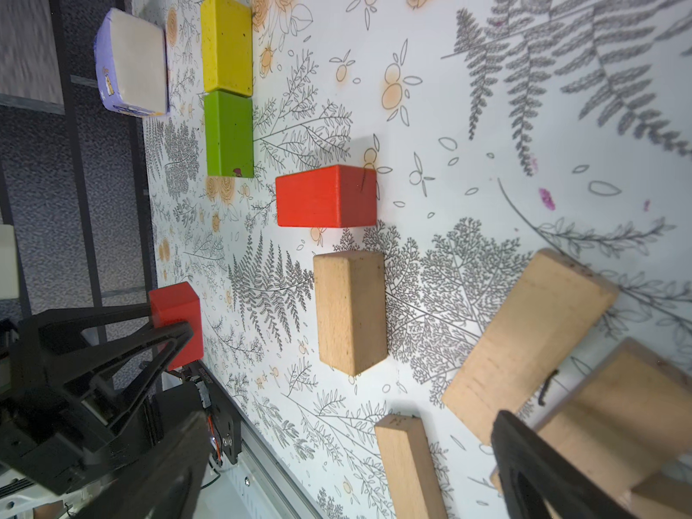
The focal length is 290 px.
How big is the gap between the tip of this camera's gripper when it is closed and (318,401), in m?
0.144

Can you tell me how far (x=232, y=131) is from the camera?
0.240 meters

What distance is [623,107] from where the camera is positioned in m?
0.091

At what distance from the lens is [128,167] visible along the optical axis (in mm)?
549

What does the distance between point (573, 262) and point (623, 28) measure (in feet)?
0.226

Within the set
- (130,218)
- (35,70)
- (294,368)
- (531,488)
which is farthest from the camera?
(130,218)

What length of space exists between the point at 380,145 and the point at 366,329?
0.093m

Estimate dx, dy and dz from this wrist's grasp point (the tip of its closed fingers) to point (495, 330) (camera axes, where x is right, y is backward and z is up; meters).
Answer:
(0.057, -0.017, 0.026)

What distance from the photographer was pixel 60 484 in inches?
6.51

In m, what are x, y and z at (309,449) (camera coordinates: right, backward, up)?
(-0.031, -0.246, -0.151)

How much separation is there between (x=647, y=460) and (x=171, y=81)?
0.519m

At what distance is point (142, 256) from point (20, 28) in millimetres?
356

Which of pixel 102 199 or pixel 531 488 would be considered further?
pixel 102 199

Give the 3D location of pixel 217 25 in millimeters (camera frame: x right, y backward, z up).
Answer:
(-97, -219, 164)

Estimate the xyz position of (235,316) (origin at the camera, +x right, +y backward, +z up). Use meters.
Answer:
(-0.124, -0.325, -0.060)

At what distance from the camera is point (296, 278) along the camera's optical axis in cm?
23.1

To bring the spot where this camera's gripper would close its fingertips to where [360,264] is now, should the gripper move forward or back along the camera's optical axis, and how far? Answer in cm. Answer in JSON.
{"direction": "forward", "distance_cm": 5.7}

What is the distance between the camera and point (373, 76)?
15.7 centimetres

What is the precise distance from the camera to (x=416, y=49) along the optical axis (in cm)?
13.8

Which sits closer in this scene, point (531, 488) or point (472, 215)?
point (531, 488)

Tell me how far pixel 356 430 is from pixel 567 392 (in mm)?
134

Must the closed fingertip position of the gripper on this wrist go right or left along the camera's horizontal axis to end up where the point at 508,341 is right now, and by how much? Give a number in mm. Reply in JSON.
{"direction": "right", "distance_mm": 60}

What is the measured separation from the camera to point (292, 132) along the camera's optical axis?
0.212 metres

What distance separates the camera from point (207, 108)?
0.790 ft

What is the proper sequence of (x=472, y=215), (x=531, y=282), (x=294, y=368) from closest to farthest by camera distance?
(x=531, y=282), (x=472, y=215), (x=294, y=368)

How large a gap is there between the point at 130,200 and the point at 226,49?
1.530ft

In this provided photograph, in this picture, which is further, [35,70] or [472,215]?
[35,70]
